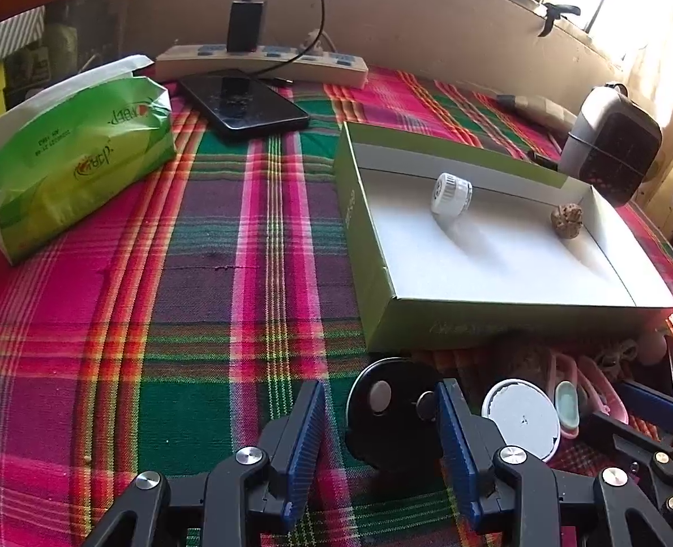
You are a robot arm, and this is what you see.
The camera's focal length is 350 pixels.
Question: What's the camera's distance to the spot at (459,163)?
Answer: About 238 millimeters.

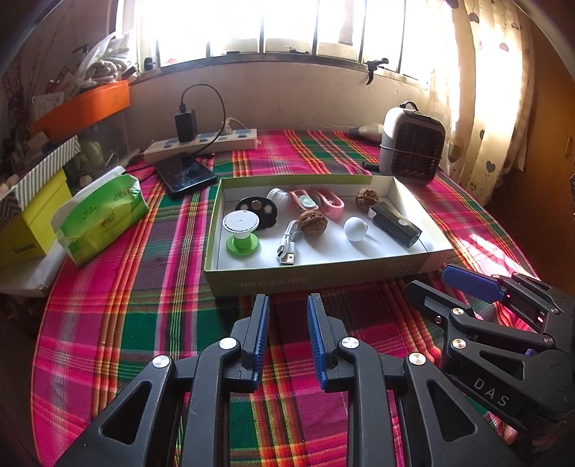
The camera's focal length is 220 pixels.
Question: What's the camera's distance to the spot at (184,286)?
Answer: About 186 millimeters.

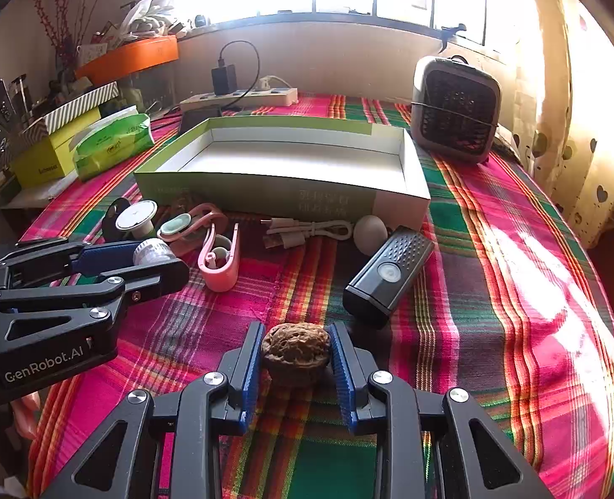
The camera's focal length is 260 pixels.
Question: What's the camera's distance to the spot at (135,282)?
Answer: About 102 millimeters.

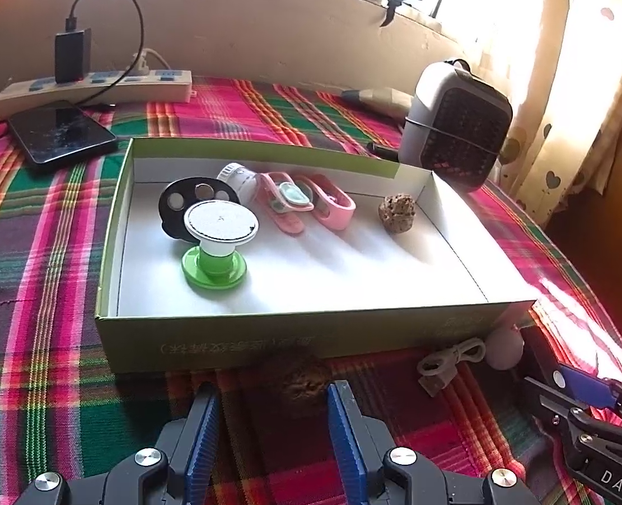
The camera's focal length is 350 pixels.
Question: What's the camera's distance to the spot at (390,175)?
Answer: About 275 millimeters.

